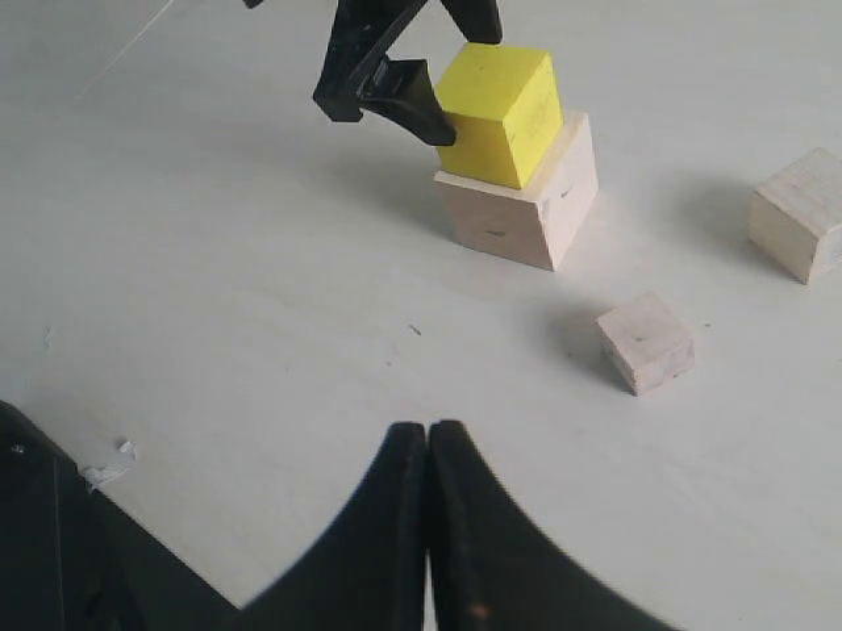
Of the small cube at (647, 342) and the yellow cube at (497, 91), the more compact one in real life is the small cube.
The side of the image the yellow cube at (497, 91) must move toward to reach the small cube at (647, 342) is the right.
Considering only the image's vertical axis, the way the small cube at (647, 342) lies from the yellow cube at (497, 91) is down.
